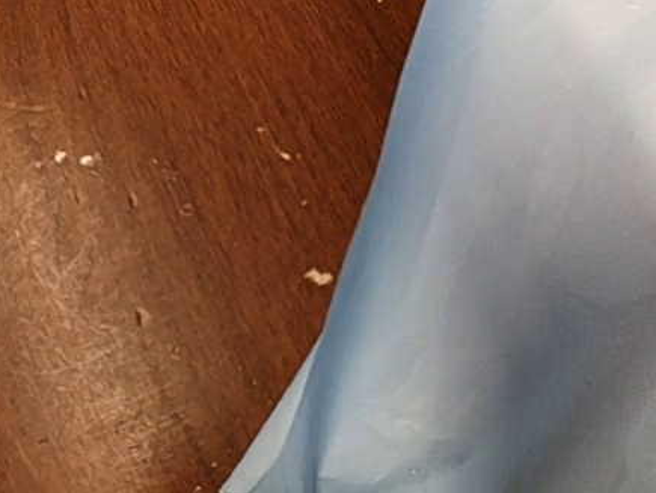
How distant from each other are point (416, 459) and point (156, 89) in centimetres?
8.9

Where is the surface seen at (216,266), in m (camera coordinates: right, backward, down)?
(-0.021, -0.094, 0.004)

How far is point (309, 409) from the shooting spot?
9.2 cm

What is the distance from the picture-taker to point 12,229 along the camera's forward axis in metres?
0.091

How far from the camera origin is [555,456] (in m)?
0.094

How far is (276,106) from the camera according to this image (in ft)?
0.321

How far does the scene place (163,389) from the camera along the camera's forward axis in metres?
0.092

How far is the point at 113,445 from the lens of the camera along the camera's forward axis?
90 mm

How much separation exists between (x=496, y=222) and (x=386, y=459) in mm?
50

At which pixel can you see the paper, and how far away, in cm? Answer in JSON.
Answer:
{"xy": [554, 216], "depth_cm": 9.8}

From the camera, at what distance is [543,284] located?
0.097 metres

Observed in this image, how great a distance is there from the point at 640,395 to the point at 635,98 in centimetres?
6.7

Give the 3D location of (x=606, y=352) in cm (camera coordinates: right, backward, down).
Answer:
(6.0, -9.7, 2.2)

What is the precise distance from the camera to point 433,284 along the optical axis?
0.095 meters

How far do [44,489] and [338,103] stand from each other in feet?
0.331
